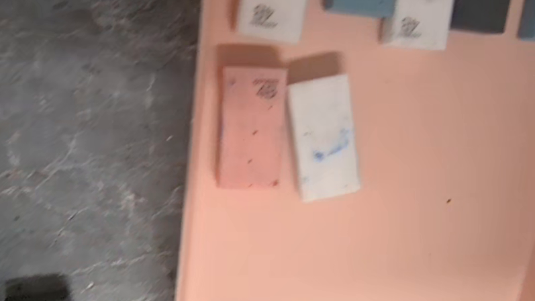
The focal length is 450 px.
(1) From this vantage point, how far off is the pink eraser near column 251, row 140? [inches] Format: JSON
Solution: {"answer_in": 6.8}
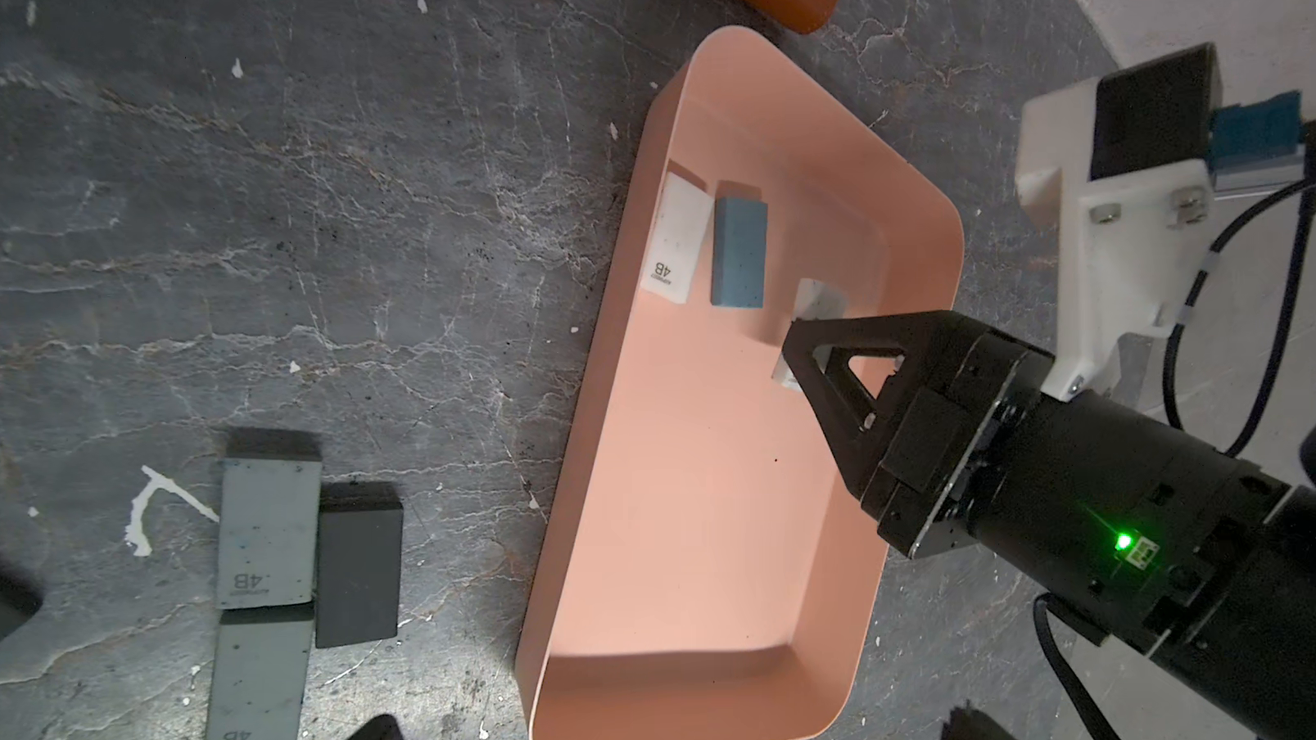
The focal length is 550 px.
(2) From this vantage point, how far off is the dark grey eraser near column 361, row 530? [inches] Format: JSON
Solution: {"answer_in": 7.2}
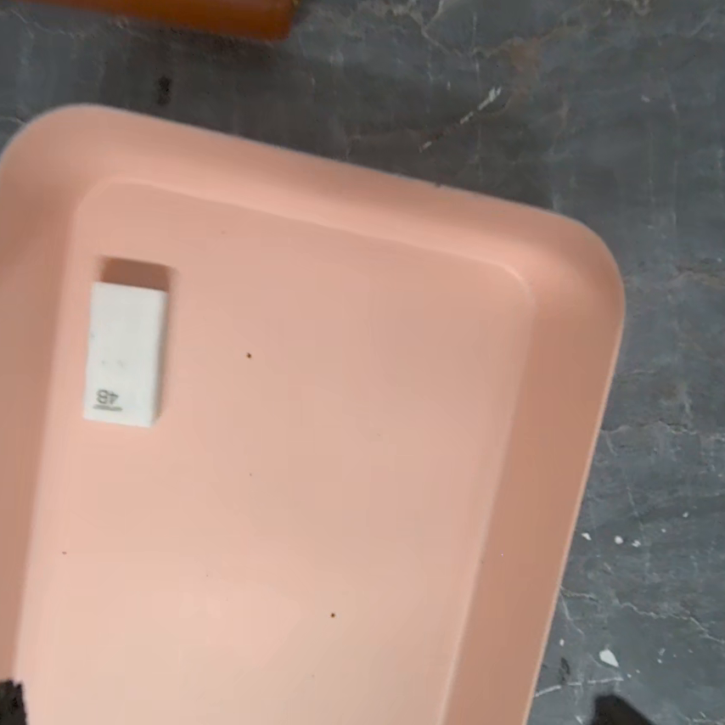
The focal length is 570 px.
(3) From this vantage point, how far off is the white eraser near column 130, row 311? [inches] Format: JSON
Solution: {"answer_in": 7.7}
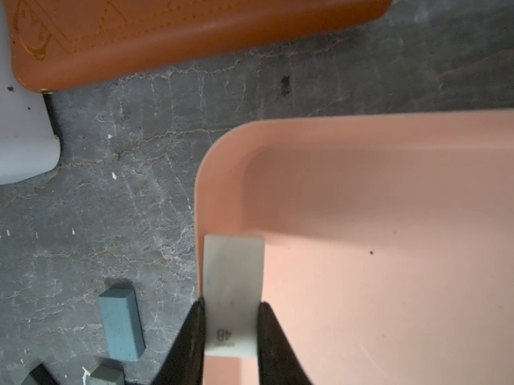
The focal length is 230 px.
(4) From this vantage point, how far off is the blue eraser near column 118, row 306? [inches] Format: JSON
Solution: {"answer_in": 6.1}
